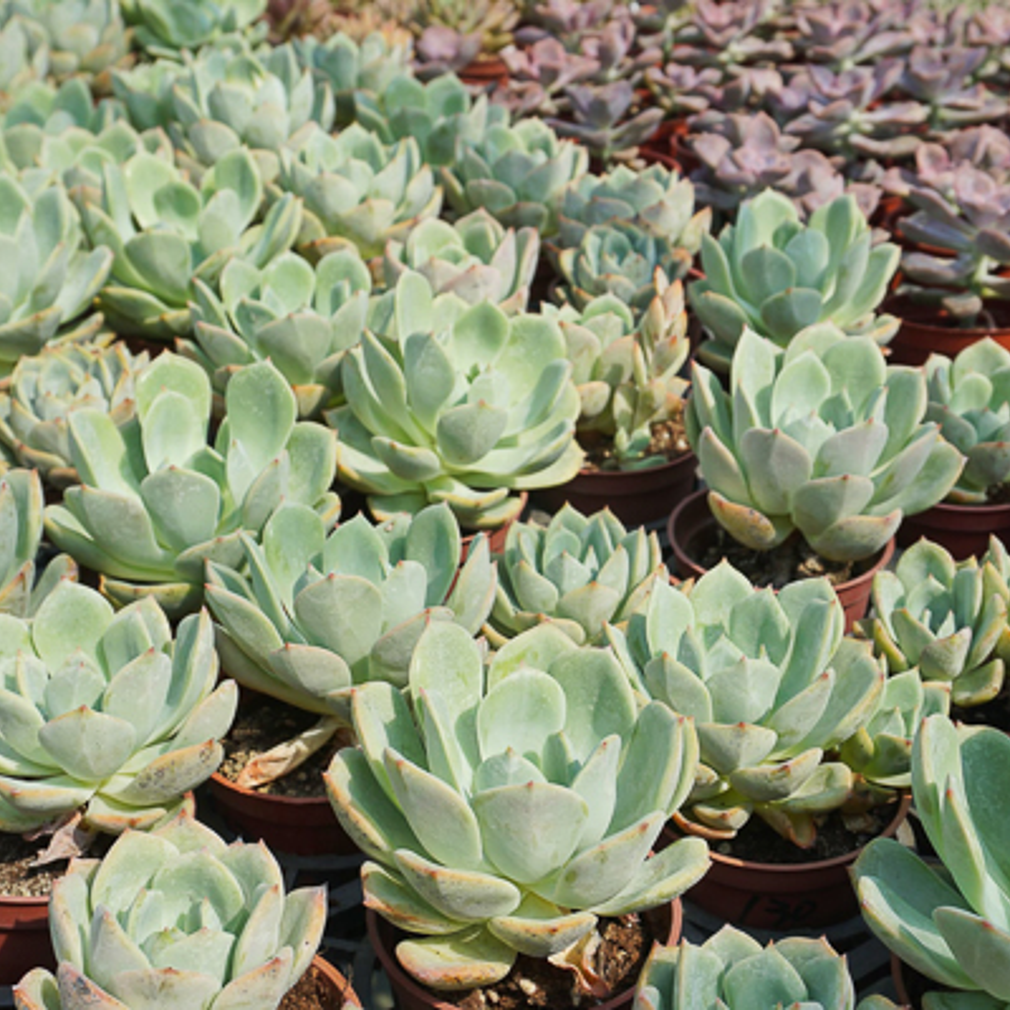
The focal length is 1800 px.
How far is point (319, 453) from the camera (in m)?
0.650
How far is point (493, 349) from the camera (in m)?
0.710
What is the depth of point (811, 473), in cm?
65.8
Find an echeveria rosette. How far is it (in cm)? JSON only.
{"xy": [513, 804], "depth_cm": 47.6}
